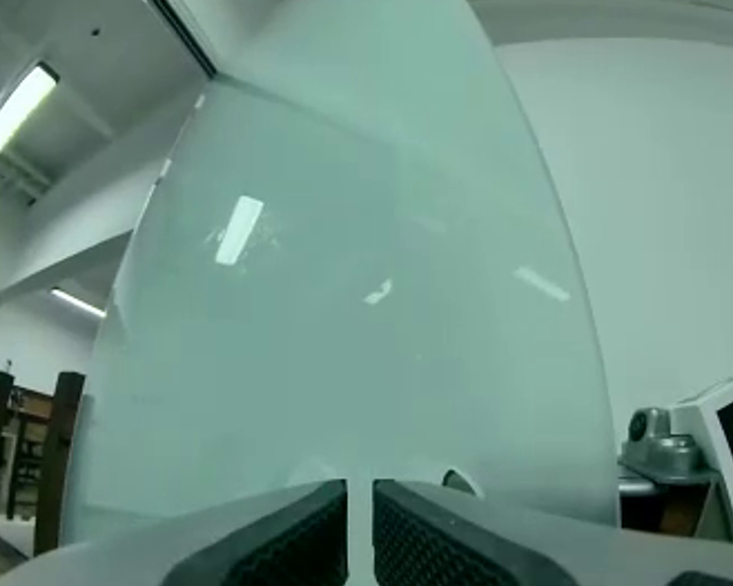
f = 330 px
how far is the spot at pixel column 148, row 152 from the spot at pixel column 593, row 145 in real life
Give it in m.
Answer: around 2.690 m
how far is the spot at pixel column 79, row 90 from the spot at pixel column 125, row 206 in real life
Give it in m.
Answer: around 1.589 m
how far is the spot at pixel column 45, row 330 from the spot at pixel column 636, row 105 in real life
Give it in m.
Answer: around 5.056 m
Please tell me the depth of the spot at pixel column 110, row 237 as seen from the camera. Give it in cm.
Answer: around 180.7 cm
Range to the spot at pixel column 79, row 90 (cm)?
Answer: around 218.5 cm
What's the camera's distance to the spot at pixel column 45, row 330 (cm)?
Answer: around 291.3 cm
